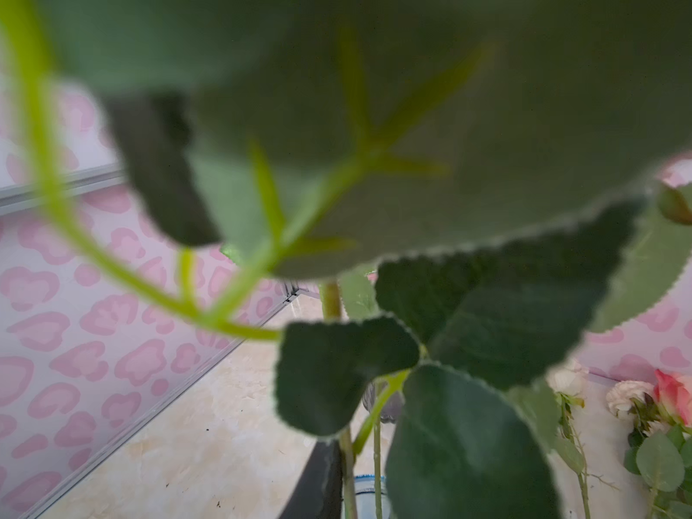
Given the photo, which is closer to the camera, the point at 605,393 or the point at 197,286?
the point at 605,393

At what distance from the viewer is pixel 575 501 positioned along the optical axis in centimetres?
33.4

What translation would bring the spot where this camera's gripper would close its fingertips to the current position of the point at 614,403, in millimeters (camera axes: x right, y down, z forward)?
(381, 143, 294)

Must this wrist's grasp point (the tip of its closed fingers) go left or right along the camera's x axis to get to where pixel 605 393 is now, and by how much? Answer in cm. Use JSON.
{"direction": "right", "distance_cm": 40.9}

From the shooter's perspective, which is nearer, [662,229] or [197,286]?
[662,229]

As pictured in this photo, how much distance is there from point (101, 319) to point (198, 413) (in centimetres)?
23.5

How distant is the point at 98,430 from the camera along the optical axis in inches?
22.79

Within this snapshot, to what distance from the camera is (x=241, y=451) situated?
1.569 feet

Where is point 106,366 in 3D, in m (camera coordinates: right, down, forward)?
(-0.444, 0.187, 0.576)

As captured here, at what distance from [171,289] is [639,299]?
2.390 ft

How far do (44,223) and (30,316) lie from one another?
137 mm

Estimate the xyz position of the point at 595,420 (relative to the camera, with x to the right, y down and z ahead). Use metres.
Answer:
(0.373, 0.224, 0.404)

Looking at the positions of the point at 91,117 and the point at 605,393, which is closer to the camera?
the point at 605,393

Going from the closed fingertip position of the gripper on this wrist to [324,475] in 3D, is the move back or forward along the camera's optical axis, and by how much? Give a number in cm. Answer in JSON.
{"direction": "back", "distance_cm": 2.7}

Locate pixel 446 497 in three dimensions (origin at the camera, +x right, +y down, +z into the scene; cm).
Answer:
(2.2, 4.8, 6.1)

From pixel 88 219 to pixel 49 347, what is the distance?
0.204 m

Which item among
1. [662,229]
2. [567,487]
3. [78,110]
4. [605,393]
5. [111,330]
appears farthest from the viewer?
[111,330]

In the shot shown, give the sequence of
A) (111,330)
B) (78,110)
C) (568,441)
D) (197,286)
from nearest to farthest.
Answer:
(568,441)
(78,110)
(111,330)
(197,286)

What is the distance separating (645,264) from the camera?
94 millimetres

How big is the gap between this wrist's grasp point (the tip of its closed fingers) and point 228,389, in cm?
58.2

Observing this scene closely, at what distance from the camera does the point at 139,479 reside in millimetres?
472

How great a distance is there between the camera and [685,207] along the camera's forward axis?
0.089 metres

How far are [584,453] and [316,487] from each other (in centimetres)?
49.7

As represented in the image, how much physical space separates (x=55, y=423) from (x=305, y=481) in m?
0.702

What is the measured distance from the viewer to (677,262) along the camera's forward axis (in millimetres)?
91

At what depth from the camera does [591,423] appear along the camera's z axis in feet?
1.315

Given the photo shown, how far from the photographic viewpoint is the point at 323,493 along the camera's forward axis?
63 millimetres
